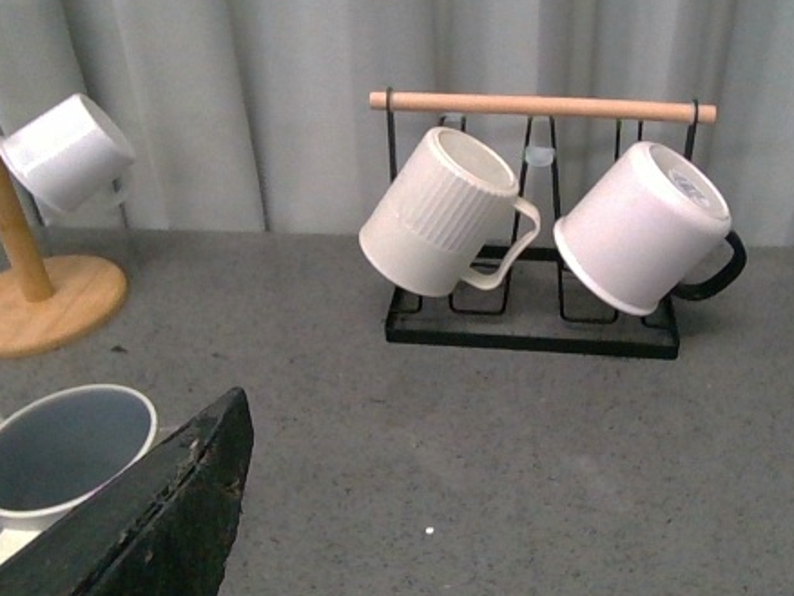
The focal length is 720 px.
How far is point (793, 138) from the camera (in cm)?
64.7
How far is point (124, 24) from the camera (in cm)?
58.3
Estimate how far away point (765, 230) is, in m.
0.698
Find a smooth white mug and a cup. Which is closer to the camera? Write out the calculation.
Smooth white mug: pixel (71, 151), depth ~ 52.1 cm
Cup: pixel (455, 191), depth ~ 47.1 cm
Compare the depths: 47.1 < 52.1
Closer to the camera: cup
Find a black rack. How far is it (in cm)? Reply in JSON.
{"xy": [512, 317], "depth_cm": 57.9}
